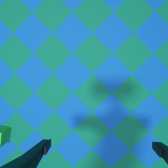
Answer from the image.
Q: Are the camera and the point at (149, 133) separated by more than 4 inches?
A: yep
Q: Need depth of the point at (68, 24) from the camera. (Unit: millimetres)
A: roughly 258 millimetres
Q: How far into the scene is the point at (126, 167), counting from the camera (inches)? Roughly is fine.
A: roughly 11 inches
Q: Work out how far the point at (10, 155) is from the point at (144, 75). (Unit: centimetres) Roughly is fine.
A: roughly 30 centimetres
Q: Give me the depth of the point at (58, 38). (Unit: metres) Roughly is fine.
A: roughly 0.26 metres
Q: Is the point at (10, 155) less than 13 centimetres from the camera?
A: nope
